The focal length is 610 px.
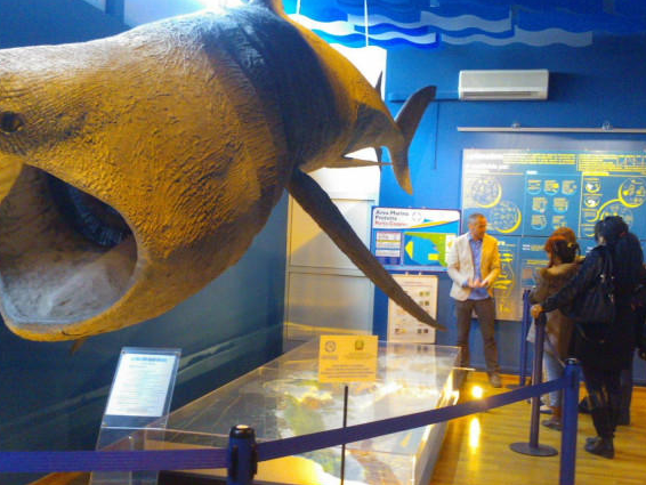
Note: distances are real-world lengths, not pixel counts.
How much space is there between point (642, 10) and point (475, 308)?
327 centimetres

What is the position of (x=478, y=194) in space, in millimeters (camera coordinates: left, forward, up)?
(-1859, 7233, 570)

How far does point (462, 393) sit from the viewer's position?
5834 millimetres

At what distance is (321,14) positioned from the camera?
6.06 m

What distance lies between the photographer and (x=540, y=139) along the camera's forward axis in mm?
7061

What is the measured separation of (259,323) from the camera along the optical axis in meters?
6.90

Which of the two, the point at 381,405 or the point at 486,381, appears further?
the point at 486,381

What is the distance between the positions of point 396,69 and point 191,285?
7011 mm

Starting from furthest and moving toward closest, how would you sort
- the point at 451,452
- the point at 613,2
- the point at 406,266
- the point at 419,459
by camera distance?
the point at 406,266 → the point at 613,2 → the point at 451,452 → the point at 419,459

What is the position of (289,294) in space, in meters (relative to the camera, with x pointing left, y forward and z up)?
(0.42, 7.60, -0.66)

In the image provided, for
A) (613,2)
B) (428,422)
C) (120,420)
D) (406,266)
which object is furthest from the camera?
(406,266)

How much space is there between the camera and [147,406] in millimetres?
2576

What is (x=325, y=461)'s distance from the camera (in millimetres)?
3521

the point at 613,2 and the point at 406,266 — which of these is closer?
the point at 613,2

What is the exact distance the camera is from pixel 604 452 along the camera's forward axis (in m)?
4.48

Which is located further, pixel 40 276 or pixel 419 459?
pixel 419 459

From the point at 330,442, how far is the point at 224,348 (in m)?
4.55

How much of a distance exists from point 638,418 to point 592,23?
12.5 ft

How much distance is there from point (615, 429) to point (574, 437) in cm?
289

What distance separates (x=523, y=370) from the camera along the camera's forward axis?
5.39 meters

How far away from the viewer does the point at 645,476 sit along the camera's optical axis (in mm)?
4150

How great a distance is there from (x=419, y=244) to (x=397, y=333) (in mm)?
1041

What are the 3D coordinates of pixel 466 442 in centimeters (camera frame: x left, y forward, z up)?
(-115, 482, -160)
